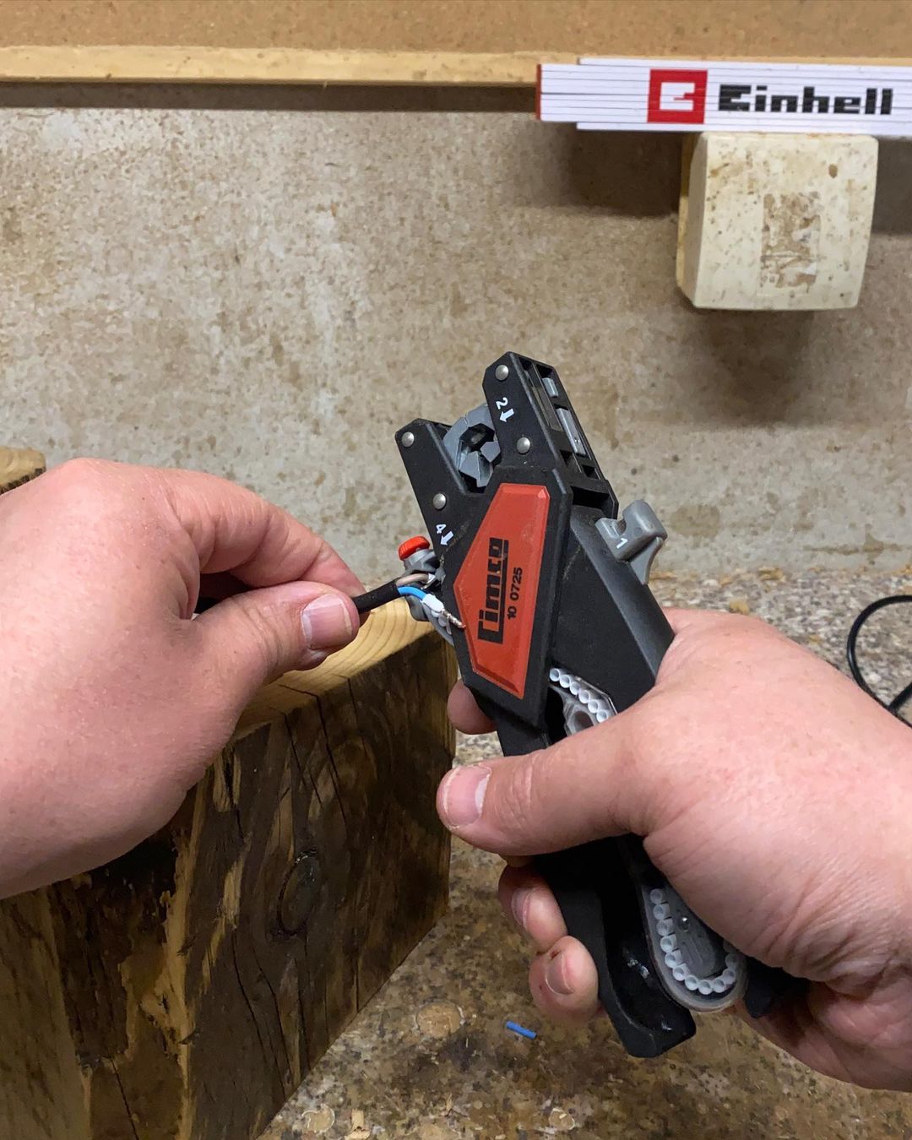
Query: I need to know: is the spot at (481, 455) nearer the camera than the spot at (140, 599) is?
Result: no
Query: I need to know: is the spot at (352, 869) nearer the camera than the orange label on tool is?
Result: no
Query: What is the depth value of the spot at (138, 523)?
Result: about 13.1 inches
